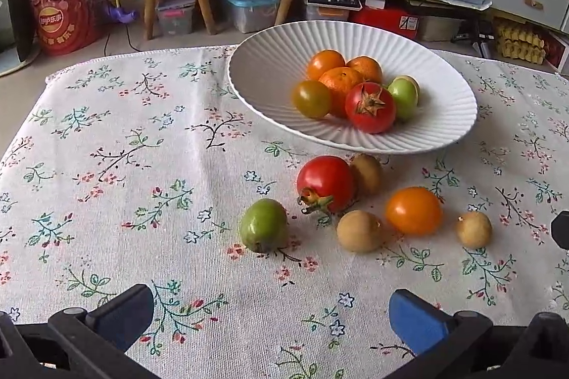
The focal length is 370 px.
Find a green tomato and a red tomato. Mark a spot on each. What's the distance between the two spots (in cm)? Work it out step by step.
Green tomato: pixel (263, 226), depth ≈ 20.7 cm
Red tomato: pixel (326, 184), depth ≈ 22.3 cm
Difference across the image ≈ 4.5 cm
Depth difference = 22.3 - 20.7 = 1.6 cm
Straight-line distance = √(difference across the image² + depth difference²) = √(4.5² + 1.6²) = 4.8 cm
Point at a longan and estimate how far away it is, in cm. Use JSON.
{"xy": [367, 174], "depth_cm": 23.8}
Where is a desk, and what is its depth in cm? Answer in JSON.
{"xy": [85, 164], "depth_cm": 26.4}
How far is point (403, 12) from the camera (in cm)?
110.8
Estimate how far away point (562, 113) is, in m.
0.363
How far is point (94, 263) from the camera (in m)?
0.209
